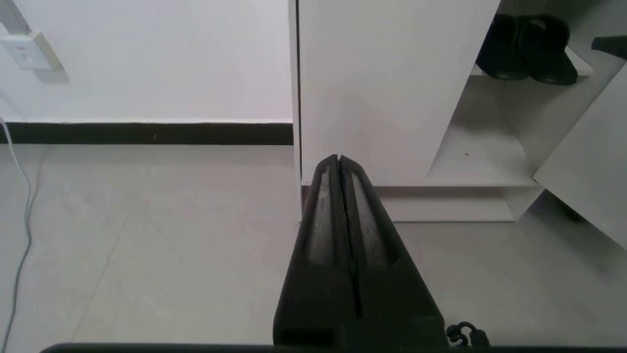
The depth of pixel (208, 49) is 61.8 centimetres.
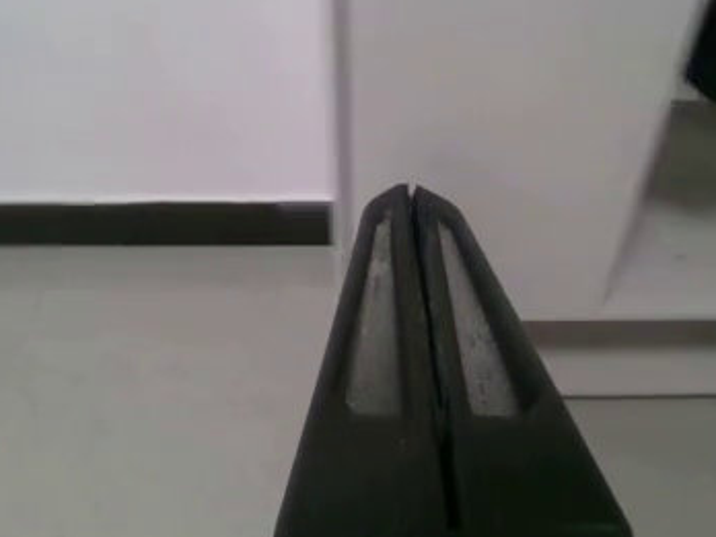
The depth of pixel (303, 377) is 69.3 centimetres.
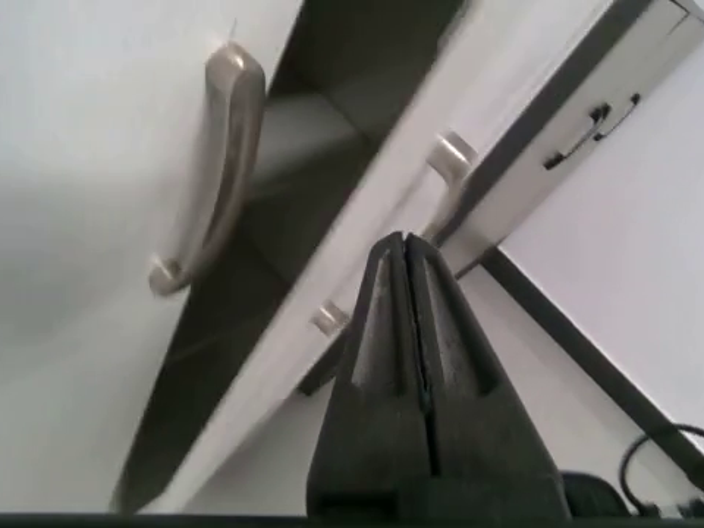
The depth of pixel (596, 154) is 100.8 centimetres.
